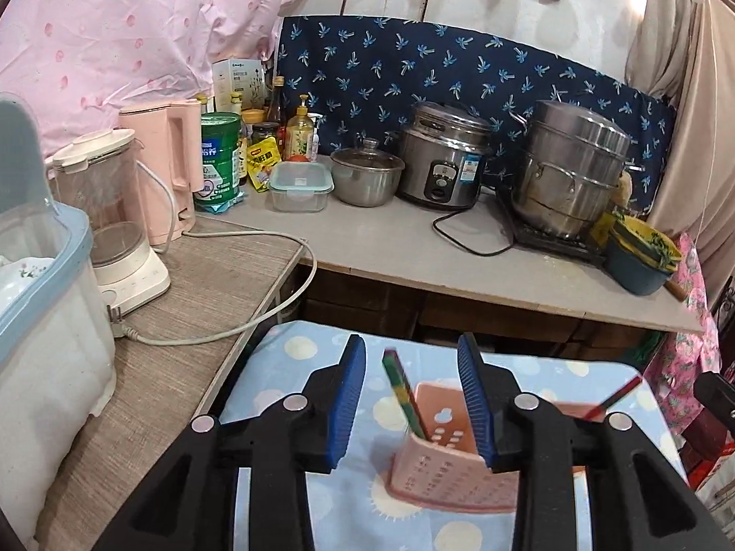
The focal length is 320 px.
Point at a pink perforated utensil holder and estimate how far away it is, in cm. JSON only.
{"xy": [451, 461], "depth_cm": 20.5}
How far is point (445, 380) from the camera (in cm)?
42.3
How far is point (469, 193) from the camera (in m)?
0.833
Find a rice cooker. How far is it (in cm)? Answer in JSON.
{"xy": [443, 163], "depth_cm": 75.5}
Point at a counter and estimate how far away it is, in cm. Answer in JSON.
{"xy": [410, 243], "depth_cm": 66.6}
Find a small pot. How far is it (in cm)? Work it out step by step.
Pixel: (365, 173)
Opposite edges: (331, 173), (401, 173)
Size in the image = 401 − 331 = 70 px
True size ≈ 17.0 cm
Distance = focal length × true size ÷ size in the image = 320 × 17.0 ÷ 70 = 77.7 cm
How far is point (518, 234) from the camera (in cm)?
74.7
